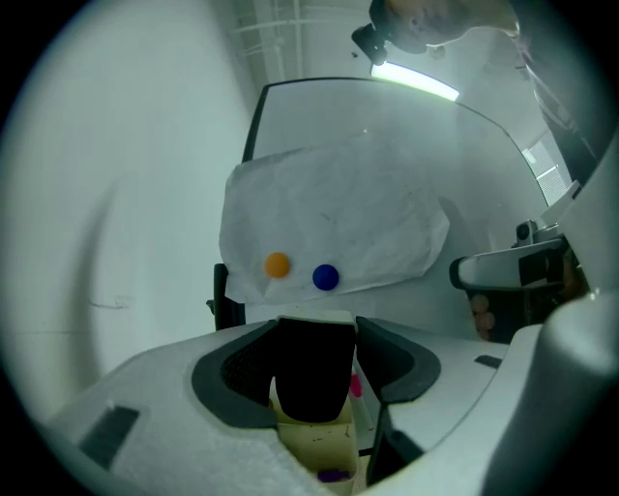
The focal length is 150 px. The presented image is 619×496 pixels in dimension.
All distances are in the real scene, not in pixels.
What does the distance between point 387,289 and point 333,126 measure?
0.298 metres

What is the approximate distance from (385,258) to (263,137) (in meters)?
0.303

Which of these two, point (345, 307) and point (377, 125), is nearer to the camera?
point (345, 307)

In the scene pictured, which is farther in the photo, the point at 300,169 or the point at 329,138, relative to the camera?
the point at 329,138

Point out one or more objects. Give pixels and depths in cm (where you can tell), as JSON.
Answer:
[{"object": "eraser", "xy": [311, 377], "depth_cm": 9.1}, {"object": "whiteboard box", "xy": [323, 448]}]

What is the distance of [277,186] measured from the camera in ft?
0.629

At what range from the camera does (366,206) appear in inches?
6.76

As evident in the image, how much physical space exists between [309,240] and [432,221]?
0.156 meters

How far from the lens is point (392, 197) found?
0.166m

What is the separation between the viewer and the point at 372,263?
15.9 cm

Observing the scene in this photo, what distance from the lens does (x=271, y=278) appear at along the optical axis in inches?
6.65

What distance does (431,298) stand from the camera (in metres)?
0.149

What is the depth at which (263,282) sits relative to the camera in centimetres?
16.8

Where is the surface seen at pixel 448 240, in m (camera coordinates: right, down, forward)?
(0.195, -0.010, 0.165)

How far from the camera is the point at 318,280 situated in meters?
0.159

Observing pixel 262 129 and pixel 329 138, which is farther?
pixel 262 129

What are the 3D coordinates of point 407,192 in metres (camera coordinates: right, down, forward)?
(0.123, -0.071, 0.162)

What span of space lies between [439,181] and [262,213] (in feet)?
0.953
